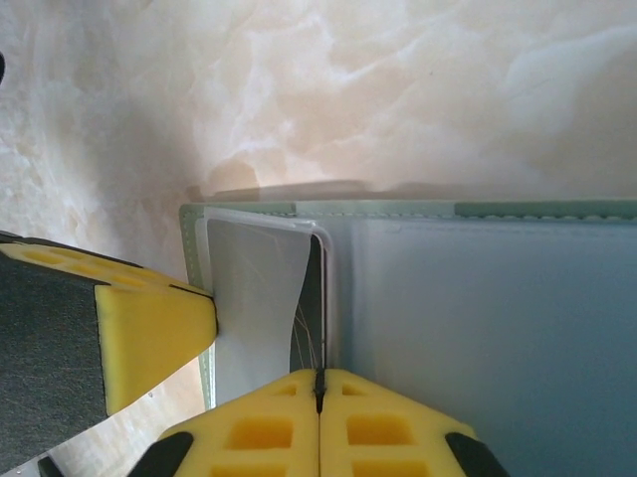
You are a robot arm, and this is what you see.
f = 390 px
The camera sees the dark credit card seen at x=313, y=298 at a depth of 0.107 m.
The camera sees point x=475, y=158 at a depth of 0.074 m.
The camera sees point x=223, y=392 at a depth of 0.149 m.
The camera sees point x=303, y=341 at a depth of 0.112 m.
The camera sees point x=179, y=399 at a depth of 0.178 m.
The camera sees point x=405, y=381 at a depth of 0.090 m.
